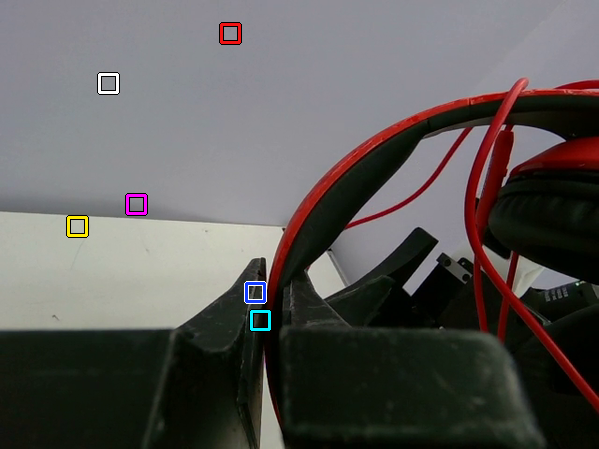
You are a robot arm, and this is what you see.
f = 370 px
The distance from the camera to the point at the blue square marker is 4.2 inches.
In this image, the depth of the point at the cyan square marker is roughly 4.0 inches.
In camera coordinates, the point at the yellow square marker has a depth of 22.0 inches.
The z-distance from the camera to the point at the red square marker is 17.7 inches.
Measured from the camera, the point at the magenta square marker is 24.5 inches away.
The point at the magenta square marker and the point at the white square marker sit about 9.2 inches from each other.
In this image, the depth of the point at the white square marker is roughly 17.2 inches.
